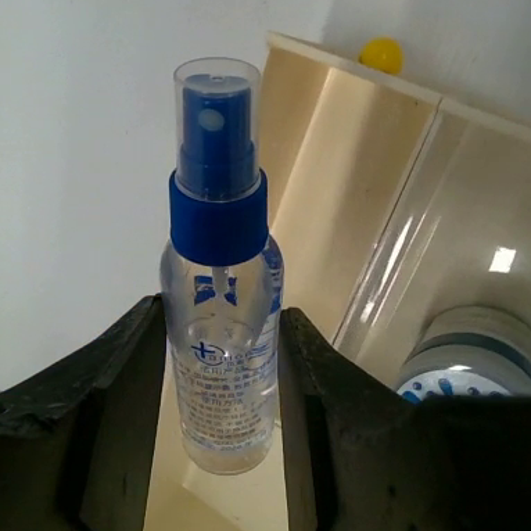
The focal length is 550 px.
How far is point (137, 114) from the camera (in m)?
0.348
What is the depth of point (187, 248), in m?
0.120
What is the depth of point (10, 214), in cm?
43.3
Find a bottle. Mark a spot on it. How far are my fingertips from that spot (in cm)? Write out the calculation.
Where the fingertips would meet: pixel (221, 316), depth ≈ 14.9 cm
Bottle: pixel (221, 264), depth ≈ 12.0 cm
Forward = object depth − fingertip depth = 12.0 − 14.9 = -2.9 cm
Right of the fingertips ≈ 0.1 cm
Down from the fingertips ≈ -1.5 cm
Total distance = √(forward² + right² + down²) = √((-2.9)² + 0.1² + (-1.5)²) = 3.3 cm
